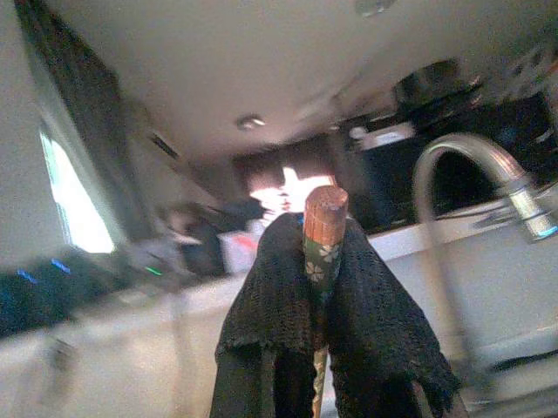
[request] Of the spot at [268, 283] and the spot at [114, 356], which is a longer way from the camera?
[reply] the spot at [114, 356]
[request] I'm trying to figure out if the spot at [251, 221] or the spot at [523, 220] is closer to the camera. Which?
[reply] the spot at [523, 220]
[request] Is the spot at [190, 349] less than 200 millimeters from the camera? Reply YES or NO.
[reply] NO
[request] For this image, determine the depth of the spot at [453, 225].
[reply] 482 millimeters
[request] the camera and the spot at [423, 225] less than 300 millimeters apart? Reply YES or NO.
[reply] NO
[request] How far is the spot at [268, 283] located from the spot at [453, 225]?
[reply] 478 millimeters
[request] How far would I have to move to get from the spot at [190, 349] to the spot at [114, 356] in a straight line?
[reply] 106 millimeters
